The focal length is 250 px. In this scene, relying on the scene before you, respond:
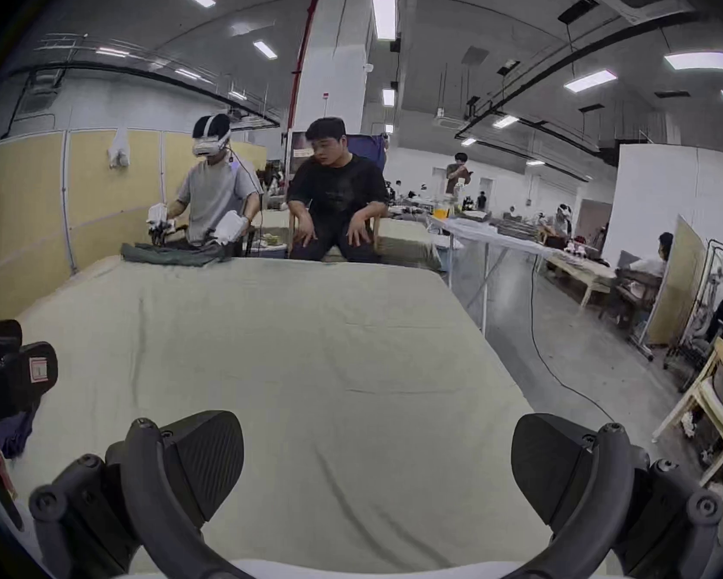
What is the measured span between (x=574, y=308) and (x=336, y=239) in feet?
8.894

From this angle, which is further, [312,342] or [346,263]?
[346,263]

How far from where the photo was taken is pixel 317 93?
314.4cm

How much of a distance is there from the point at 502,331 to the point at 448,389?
4.810ft

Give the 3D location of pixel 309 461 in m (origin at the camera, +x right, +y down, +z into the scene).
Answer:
(-0.073, 0.229, 0.274)

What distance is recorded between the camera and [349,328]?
1.947ft

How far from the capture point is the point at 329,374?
0.440 m

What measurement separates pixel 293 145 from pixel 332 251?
2.881 metres

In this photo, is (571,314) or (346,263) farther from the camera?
(571,314)

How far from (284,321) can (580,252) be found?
4.253 metres

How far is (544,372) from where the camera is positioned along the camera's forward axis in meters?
1.150

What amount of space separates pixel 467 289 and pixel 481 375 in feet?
7.189

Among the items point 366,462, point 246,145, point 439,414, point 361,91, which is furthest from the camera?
point 361,91

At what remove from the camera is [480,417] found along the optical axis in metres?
0.353

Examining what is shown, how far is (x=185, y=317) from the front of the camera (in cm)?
55.4

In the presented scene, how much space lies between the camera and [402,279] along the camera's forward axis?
92.7cm

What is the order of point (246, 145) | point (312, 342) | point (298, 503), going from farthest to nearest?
1. point (246, 145)
2. point (312, 342)
3. point (298, 503)

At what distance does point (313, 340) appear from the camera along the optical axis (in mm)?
533

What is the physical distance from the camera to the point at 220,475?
0.068 metres

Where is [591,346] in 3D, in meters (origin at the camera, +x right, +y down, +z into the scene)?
(1.929, 0.461, 1.412)

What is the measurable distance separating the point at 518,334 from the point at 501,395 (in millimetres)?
1467

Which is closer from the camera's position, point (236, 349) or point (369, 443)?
point (369, 443)

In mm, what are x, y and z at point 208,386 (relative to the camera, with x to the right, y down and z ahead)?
(-276, 170, 365)
